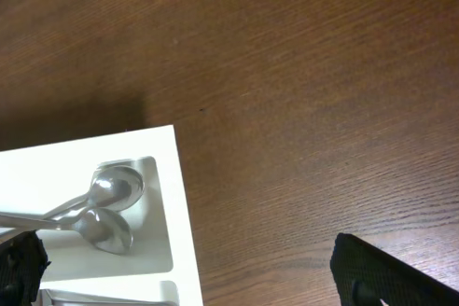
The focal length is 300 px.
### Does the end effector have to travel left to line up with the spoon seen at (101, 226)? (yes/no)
Yes

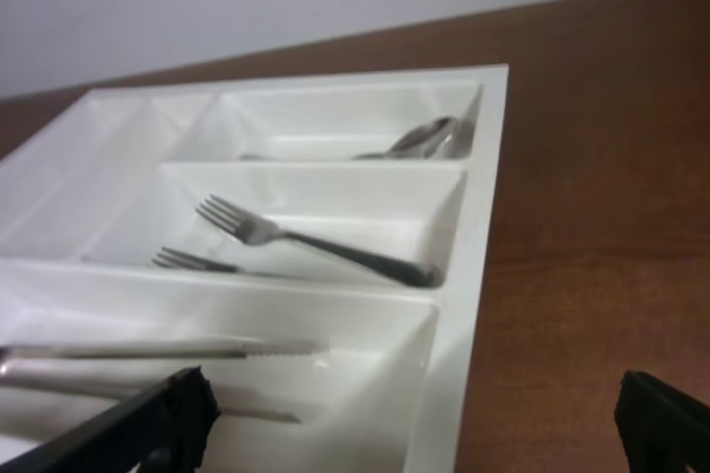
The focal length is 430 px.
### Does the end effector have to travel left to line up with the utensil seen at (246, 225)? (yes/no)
Yes

